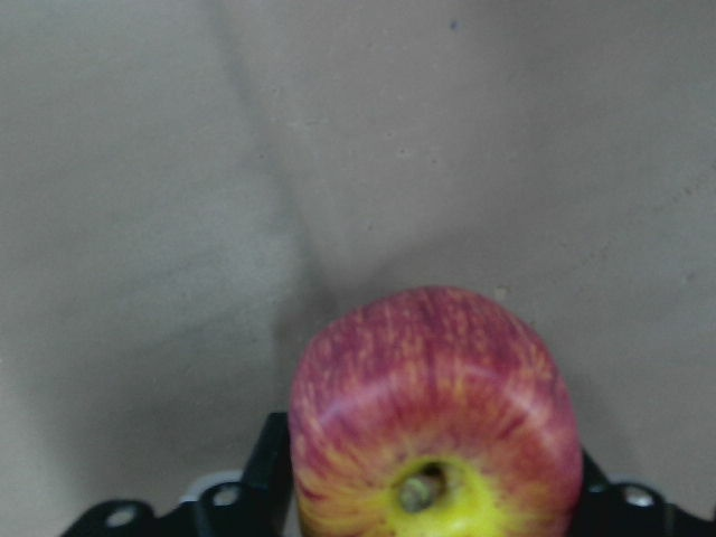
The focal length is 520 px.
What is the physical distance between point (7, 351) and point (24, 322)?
11 mm

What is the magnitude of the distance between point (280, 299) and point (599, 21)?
0.121 m

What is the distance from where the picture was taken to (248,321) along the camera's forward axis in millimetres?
158

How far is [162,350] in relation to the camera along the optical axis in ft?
0.523

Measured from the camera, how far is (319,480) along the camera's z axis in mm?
115

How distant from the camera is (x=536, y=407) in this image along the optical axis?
11.2 cm

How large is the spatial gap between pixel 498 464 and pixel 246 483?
5.6 centimetres

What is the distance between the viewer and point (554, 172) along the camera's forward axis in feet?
0.494

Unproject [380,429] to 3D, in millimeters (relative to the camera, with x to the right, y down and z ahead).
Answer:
(4, 35, 111)

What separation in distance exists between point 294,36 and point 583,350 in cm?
12.6

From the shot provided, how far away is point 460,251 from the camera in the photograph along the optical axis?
0.505 feet

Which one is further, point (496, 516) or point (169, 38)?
point (169, 38)

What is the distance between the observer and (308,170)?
0.497ft

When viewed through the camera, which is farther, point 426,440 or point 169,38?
point 169,38

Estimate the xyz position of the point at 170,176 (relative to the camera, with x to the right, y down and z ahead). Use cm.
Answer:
(-5.7, -2.7, 15.2)

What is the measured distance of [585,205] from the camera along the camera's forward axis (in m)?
0.152

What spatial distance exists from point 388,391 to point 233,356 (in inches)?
2.59

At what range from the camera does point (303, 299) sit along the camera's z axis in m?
0.157

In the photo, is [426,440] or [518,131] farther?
[518,131]

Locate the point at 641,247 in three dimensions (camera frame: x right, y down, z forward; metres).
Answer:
(0.082, -0.006, 0.153)

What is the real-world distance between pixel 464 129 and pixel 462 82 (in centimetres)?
1.3
